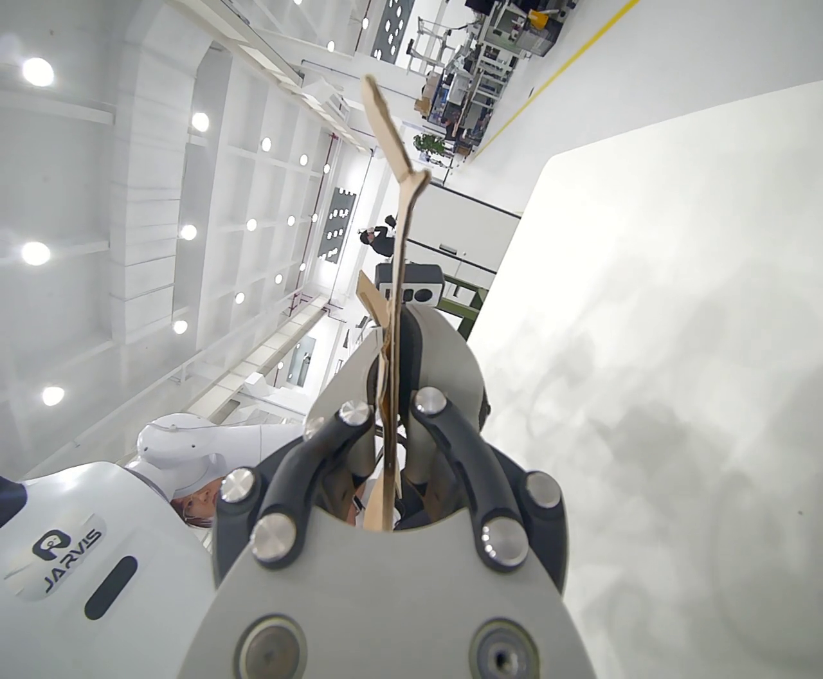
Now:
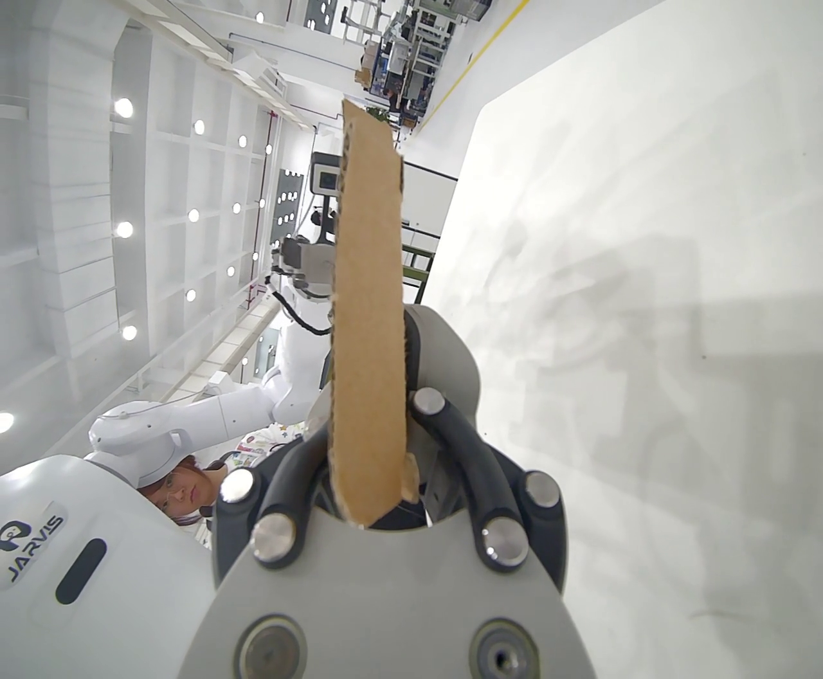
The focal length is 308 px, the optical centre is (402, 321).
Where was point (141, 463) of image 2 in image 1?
[179, 477]
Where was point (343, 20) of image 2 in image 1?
[409, 52]
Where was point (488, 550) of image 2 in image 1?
on the gripper
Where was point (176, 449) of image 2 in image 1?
[211, 467]
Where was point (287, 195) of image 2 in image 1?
[338, 212]
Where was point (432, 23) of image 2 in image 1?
[495, 57]
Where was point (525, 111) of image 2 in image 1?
[602, 172]
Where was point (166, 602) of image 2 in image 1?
[186, 629]
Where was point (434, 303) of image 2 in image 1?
[481, 349]
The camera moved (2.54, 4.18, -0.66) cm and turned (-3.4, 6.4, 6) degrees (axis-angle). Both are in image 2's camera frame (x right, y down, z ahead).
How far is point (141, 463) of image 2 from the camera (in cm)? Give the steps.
In image 1: (179, 477)
Lens distortion: too large to triangulate
Depth by eye: about 47.6 cm
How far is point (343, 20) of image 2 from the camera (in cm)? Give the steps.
In image 1: (409, 52)
Lens distortion: too large to triangulate
Depth by eye: about 494.7 cm
